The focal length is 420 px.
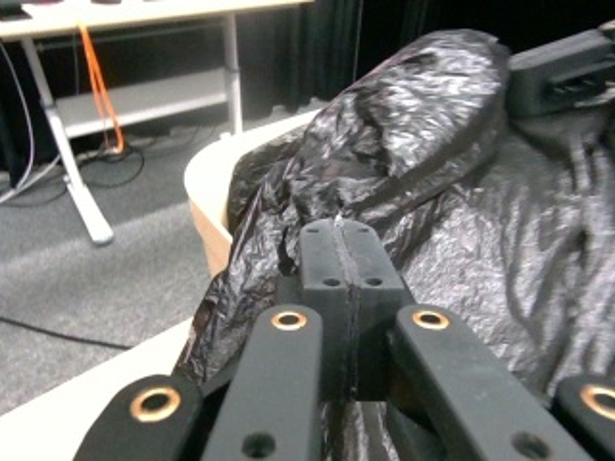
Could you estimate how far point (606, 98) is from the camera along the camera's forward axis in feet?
0.626

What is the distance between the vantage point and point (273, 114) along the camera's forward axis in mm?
2350

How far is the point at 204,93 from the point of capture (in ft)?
5.992

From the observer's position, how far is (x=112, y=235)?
4.827ft

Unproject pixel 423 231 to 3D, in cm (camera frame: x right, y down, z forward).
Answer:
(4.4, 0.0, 16.0)

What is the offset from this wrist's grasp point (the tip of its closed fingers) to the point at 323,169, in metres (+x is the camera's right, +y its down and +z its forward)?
(0.001, -0.032, 0.052)

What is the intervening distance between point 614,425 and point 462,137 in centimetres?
13.8

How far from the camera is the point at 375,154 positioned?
0.542 feet

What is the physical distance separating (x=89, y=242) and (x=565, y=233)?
1575mm

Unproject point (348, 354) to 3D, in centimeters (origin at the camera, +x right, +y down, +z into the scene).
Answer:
(0.8, 2.5, 8.3)

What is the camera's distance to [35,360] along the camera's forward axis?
3.618 feet

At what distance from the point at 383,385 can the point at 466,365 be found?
2.6cm

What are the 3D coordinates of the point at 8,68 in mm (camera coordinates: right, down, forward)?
(-1085, -590, 1465)

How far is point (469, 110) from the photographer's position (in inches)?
6.95

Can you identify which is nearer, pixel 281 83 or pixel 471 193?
pixel 471 193

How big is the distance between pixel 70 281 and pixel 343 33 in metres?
1.914

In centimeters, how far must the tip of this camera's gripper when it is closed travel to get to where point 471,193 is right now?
8.7

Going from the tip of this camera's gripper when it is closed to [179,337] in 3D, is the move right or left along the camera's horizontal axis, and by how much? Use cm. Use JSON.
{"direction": "left", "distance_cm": 15.0}

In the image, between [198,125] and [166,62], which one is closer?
[166,62]

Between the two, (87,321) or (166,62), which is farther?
(166,62)

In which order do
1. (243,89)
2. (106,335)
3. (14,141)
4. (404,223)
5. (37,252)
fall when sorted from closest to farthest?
(404,223), (106,335), (37,252), (14,141), (243,89)

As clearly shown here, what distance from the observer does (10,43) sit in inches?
55.63

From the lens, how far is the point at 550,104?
19.0cm

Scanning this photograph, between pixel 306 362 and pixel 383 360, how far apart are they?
2.6 centimetres

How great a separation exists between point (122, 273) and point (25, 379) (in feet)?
1.351

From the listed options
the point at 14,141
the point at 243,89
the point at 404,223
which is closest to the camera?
the point at 404,223

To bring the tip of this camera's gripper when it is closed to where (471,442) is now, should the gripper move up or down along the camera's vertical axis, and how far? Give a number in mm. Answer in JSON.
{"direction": "down", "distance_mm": 17}
